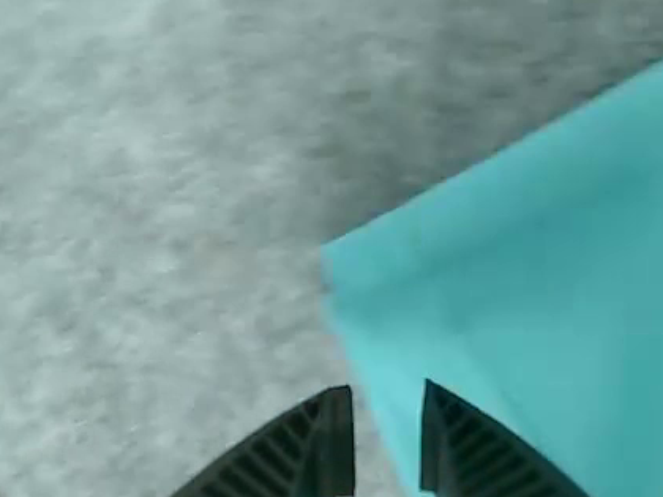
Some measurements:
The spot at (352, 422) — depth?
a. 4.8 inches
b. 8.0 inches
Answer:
a.
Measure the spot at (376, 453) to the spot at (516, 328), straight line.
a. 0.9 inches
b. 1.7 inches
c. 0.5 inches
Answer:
b.
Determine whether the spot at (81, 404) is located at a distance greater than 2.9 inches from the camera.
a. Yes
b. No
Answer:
a.
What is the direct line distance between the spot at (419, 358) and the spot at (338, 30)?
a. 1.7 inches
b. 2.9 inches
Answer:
b.
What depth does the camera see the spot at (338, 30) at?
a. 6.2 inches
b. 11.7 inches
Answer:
a.
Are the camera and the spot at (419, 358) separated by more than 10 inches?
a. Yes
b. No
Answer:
b.
